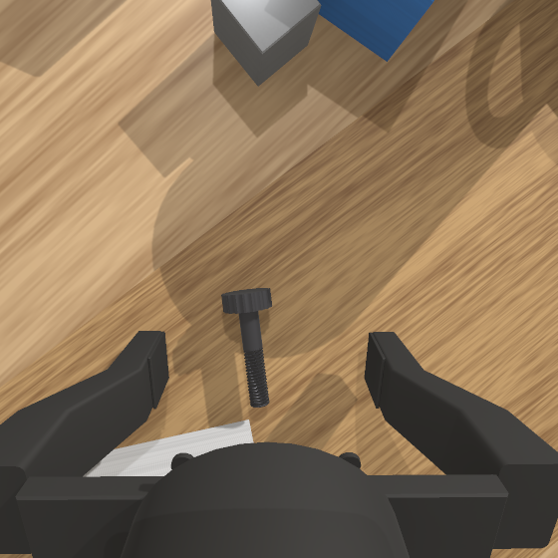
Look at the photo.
- Guess how far the bolt seen at (251, 337) is from the lens. (in cm) Reply in plain English.
- From the viewpoint of this photo, the bolt seen at (251, 337) is 15.1 cm away.
- Is the surface at (418, 230) further back in the scene than the cube seen at (264, 32)? Yes or no?
- Yes.
- Estimate the distance between the camera and the surface at (166, 29). (in cm) Reply in plain English.
- The range from the camera to the surface at (166, 29) is 15.6 cm.
- 40 cm — is the surface at (453, 192) closer than that to the camera? Yes or no?
- Yes.
- Estimate the camera's range to the surface at (461, 320). (in cm) Reply in plain English.
- Measured from the camera, the surface at (461, 320) is 17.4 cm away.
- Could you estimate how far the surface at (220, 320) is from the camera? (in cm) Reply in plain English.
- Relative to the camera, the surface at (220, 320) sits at a depth of 16.3 cm.
